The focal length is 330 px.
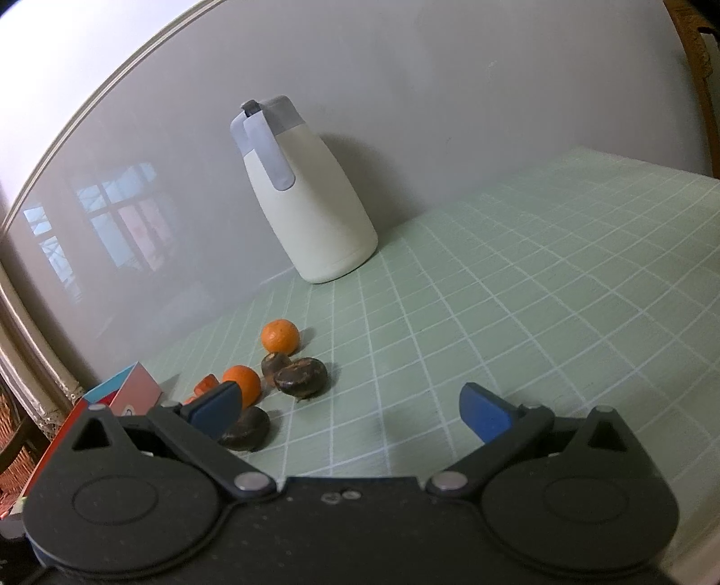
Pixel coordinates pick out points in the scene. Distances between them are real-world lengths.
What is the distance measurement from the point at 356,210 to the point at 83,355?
80.8 cm

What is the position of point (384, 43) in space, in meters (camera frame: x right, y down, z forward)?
(0.051, -0.416, 0.406)

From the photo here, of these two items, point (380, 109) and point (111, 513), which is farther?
point (380, 109)

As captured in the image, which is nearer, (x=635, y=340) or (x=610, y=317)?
(x=635, y=340)

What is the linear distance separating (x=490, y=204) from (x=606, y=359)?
1.090ft

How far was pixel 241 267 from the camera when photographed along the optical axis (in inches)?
22.51

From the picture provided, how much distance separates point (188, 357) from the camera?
1.581ft

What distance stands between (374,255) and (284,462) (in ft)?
1.038

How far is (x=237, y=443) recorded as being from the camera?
0.714ft

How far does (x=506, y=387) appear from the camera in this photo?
0.561 feet

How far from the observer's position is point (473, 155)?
1.588 ft

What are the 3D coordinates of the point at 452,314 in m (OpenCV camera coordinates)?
(0.079, 0.006, 0.259)

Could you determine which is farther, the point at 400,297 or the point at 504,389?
the point at 400,297

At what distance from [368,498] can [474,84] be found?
22.92 inches

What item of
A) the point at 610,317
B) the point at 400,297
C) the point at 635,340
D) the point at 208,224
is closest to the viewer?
the point at 635,340

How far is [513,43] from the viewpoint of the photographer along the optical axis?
38.8 cm

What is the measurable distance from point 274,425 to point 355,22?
567mm

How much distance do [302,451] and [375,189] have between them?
0.424 metres

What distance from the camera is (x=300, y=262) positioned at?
0.456 meters

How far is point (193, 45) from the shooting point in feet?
1.288

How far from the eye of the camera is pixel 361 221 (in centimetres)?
44.1

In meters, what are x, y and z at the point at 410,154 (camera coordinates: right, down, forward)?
(0.092, -0.242, 0.488)

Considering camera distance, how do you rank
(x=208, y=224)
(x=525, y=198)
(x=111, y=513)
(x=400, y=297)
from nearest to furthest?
1. (x=111, y=513)
2. (x=400, y=297)
3. (x=525, y=198)
4. (x=208, y=224)
